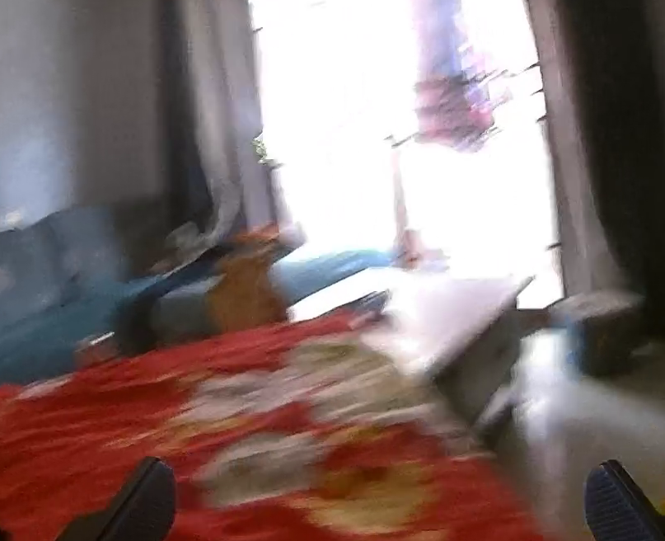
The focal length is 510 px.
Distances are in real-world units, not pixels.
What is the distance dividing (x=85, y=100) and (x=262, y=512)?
3.510 meters

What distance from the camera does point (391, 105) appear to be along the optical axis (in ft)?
8.299

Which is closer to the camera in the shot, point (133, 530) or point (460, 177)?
point (133, 530)

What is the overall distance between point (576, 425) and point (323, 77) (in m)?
2.195

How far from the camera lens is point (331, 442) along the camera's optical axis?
1.334ft

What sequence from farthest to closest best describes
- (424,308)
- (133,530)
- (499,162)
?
(499,162) → (424,308) → (133,530)

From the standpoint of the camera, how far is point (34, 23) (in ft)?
8.931

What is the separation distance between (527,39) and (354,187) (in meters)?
1.211

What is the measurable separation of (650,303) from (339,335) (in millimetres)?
1603

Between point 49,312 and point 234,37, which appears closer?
point 49,312

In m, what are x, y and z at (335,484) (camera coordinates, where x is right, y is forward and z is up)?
(0.000, 0.358, -0.160)

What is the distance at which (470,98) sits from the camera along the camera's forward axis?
2.320 metres

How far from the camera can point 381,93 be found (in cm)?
252.8

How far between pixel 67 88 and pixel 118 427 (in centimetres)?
325.9

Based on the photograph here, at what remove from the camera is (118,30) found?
3.212 meters

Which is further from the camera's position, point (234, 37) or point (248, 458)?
point (234, 37)

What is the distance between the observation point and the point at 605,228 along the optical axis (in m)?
1.718

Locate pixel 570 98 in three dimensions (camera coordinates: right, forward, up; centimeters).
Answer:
(87.2, 167.6, 66.9)

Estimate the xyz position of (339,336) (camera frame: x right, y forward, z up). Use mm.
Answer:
(9, 710, -92)

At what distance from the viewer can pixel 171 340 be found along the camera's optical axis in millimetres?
2098

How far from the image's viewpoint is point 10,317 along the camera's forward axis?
228.0cm

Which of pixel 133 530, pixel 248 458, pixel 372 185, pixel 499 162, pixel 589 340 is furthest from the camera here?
pixel 372 185

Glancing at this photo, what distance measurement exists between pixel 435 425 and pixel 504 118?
215.6 centimetres
